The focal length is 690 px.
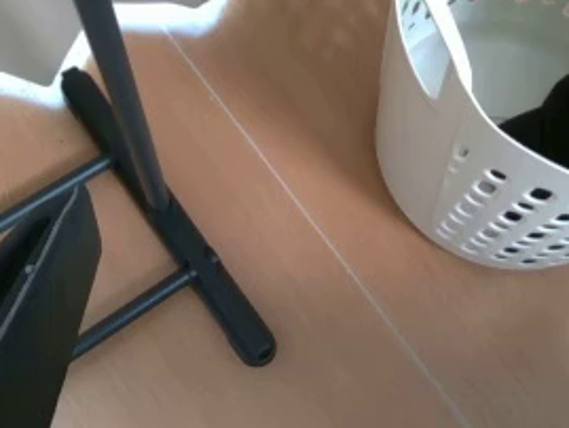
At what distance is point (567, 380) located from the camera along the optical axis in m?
0.734

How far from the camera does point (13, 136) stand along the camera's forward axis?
0.803 meters

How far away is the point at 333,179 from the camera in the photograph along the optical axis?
2.636 ft

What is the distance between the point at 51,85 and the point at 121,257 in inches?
8.51

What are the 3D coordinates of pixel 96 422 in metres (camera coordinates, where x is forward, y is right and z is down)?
(0.700, -0.190, 0.210)

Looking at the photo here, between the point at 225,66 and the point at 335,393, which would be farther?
the point at 225,66

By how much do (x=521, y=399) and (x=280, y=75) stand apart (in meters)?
0.461

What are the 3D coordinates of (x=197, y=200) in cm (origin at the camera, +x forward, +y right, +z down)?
(78.7, -9.8, -1.6)

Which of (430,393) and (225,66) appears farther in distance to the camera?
(225,66)

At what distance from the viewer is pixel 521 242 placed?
2.082 ft

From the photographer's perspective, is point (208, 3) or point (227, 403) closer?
point (227, 403)

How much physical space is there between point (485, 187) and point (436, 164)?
0.054m

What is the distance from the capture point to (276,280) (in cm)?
76.0

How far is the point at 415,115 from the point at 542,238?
164mm

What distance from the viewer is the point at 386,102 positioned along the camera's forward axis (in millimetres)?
658

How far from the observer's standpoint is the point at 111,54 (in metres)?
0.466

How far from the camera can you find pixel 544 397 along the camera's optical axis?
72.7 centimetres

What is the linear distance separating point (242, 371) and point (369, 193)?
24.6 cm

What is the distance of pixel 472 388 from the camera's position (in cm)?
72.8

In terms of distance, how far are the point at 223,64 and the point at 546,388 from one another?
523 mm

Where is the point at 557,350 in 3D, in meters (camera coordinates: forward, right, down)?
(0.745, 0.295, 0.148)

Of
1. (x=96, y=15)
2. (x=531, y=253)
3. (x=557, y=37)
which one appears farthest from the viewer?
(x=557, y=37)

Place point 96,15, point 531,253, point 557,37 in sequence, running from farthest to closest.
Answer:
point 557,37 > point 531,253 > point 96,15
